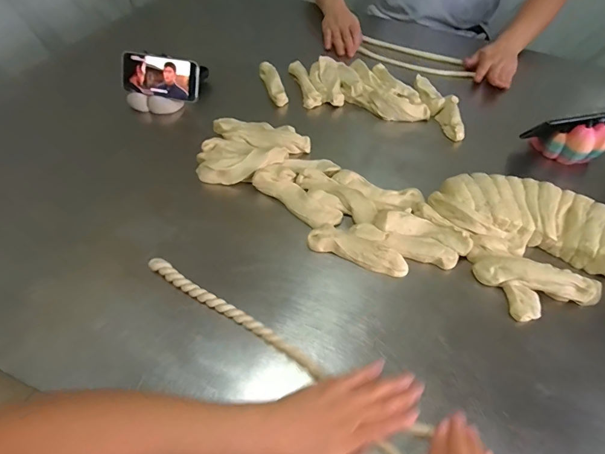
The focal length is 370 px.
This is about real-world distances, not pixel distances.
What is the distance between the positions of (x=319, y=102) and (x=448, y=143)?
276mm

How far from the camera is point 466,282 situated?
0.51 meters

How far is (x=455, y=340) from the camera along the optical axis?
1.469 feet

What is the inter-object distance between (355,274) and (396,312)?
2.95 inches

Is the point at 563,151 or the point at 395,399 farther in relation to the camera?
the point at 563,151

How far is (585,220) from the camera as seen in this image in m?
0.54

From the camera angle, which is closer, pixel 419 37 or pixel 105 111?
pixel 105 111

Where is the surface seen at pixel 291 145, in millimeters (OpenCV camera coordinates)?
(-19, -141, 650)

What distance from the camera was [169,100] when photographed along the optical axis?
2.337ft

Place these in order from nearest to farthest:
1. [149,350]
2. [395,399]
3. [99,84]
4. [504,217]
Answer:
[395,399] < [149,350] < [504,217] < [99,84]

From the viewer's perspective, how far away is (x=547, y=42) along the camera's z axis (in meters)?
1.34

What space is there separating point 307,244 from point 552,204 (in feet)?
1.25

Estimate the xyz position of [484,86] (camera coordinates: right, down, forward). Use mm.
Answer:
(423, -323, 862)

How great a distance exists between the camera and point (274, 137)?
0.65 m

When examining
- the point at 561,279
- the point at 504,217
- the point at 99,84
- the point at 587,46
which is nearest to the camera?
the point at 561,279

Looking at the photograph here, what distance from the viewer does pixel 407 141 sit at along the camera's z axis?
76.7cm

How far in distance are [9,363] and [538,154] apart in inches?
35.42

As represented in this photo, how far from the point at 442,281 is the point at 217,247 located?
320 mm

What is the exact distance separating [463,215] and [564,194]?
180mm

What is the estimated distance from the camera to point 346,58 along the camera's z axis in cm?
91.2

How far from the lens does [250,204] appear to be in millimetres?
590

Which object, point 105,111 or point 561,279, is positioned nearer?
point 561,279

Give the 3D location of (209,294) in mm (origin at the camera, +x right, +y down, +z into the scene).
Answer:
(-116, 85, 461)
